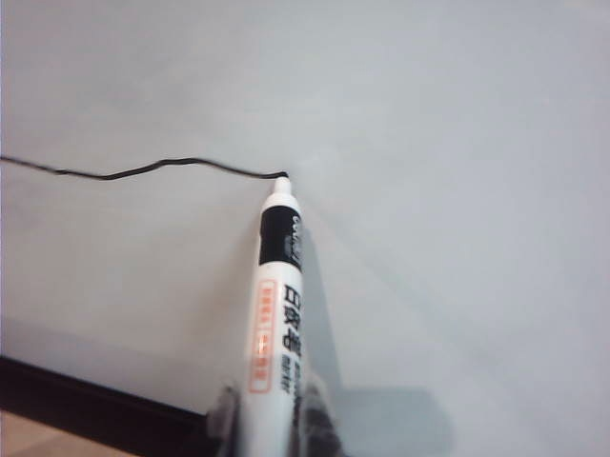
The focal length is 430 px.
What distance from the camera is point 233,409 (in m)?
0.087

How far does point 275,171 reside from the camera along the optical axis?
179 mm

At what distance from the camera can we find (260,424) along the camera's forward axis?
0.086 m

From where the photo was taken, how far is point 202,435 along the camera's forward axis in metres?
0.080

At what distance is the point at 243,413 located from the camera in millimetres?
88

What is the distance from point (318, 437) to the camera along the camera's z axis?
0.264ft

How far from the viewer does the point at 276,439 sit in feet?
0.274
